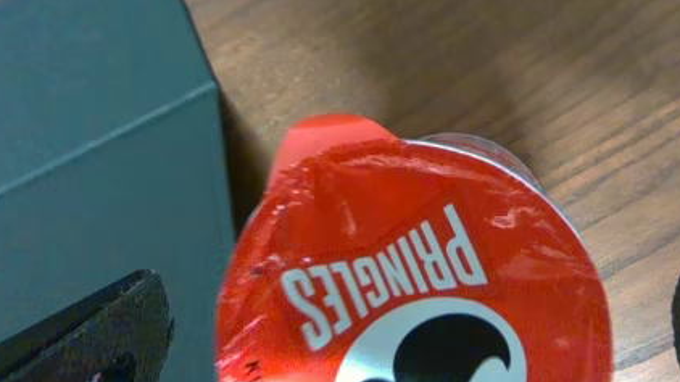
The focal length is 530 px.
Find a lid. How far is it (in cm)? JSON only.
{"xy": [411, 292], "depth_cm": 9.3}
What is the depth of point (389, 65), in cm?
19.5
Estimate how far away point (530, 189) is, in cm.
9.0
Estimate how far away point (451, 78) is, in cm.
19.1
